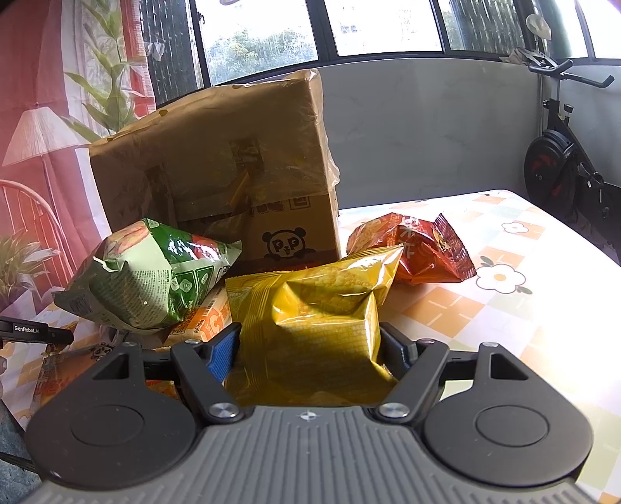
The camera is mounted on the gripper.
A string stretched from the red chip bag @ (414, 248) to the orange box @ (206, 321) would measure 7.6 inches.
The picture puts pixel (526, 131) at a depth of 51.3 inches.
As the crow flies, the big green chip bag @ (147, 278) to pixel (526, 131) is 79.3 inches.
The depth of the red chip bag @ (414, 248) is 9.3 inches.
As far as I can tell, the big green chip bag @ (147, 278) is 7.1 inches from the camera.
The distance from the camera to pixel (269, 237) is 12.0 inches.
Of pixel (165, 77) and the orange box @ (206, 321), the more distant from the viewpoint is pixel (165, 77).
